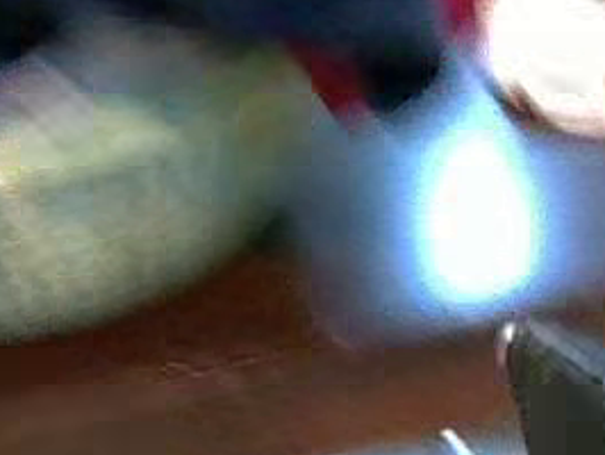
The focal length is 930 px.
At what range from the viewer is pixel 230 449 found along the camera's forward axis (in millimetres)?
308

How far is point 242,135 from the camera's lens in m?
0.25

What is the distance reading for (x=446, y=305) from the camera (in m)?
0.33

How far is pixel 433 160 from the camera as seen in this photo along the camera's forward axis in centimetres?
41.0

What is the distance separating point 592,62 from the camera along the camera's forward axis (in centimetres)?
45.9

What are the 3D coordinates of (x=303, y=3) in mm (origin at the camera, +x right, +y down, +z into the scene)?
(0, -41, 171)

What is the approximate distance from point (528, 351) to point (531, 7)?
444mm

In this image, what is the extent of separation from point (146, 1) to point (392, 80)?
0.196 feet

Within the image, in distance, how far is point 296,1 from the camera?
0.17m

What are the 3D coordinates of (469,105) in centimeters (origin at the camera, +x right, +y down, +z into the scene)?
(7.8, -5.8, 45.5)

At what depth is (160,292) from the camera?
30.6cm

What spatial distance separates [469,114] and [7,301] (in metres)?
0.26

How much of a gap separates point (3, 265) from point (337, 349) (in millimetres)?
120

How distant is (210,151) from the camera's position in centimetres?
24.7

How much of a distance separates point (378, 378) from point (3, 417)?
12.1 cm

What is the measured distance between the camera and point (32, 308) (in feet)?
0.86

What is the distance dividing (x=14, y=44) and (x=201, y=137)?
0.217 feet

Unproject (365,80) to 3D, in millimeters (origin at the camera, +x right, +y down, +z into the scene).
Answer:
(13, -31, 198)
